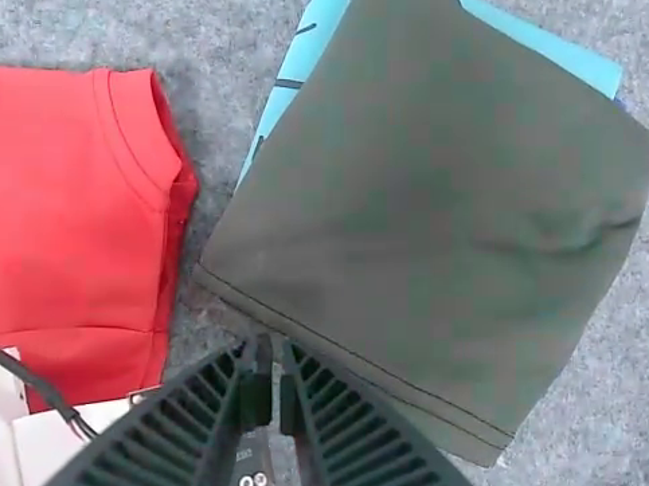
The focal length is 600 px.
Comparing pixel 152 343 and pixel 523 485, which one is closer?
pixel 152 343

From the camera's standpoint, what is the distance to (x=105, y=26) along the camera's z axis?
0.962ft

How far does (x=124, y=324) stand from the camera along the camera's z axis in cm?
26.6

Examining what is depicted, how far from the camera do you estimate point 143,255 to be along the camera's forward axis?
0.261 m

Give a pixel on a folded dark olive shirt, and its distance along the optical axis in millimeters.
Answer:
(437, 214), 260 millimeters

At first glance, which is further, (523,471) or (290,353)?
(523,471)

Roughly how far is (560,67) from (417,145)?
72 mm

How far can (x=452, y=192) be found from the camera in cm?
26.2

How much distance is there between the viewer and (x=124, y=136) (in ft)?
0.841

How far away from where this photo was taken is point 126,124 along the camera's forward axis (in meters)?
0.256

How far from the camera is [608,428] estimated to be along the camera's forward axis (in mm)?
331

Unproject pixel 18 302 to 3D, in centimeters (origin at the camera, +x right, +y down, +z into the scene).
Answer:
(-13.0, 2.5, 25.5)

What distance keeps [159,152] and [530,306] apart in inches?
6.72

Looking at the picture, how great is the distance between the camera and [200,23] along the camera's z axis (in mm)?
303

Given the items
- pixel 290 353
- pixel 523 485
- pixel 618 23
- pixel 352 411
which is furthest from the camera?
pixel 618 23

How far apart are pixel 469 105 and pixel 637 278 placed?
16.0 cm

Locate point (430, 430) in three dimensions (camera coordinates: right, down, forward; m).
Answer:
(0.044, 0.078, 0.251)

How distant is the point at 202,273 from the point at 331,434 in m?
0.160
